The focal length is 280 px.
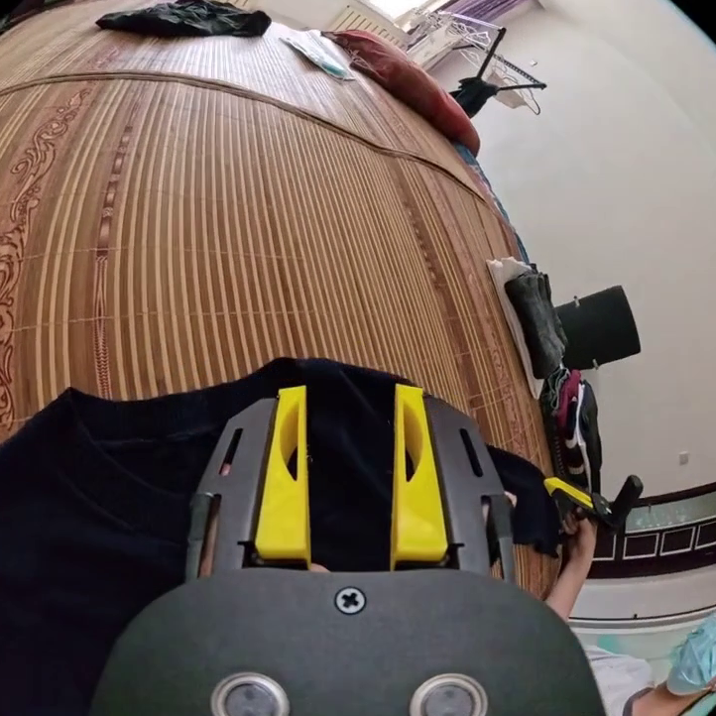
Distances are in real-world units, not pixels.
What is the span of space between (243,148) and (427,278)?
0.366m

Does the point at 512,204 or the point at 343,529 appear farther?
the point at 512,204

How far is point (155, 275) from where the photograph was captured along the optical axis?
0.194 metres

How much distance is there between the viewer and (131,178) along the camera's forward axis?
0.194 m

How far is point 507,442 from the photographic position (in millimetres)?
481

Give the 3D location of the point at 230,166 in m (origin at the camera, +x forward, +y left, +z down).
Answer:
(0.275, 0.150, -0.237)

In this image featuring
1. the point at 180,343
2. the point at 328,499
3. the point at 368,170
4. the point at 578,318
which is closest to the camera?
the point at 180,343

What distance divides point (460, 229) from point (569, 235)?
8.916ft

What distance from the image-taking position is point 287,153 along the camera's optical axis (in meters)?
0.342

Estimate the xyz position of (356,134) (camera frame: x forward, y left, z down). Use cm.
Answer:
(48.0, -0.2, -46.5)

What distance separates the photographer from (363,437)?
11.21 inches

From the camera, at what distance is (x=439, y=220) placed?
1.791ft

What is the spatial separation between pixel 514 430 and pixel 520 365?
19.9cm

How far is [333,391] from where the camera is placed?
0.272 metres

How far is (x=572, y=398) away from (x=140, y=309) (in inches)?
40.16

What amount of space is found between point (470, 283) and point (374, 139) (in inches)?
14.96

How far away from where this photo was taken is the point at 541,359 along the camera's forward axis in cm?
59.1

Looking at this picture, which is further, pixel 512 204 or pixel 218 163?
pixel 512 204

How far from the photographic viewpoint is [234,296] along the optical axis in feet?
0.793

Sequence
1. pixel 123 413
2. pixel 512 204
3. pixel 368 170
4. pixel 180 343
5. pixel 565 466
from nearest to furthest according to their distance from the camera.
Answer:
pixel 123 413
pixel 180 343
pixel 368 170
pixel 565 466
pixel 512 204

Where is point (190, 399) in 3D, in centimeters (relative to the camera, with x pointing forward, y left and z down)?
(19.0, 12.9, 2.9)

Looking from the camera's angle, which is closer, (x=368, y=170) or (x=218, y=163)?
(x=218, y=163)

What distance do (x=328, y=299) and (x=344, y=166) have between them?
0.290m
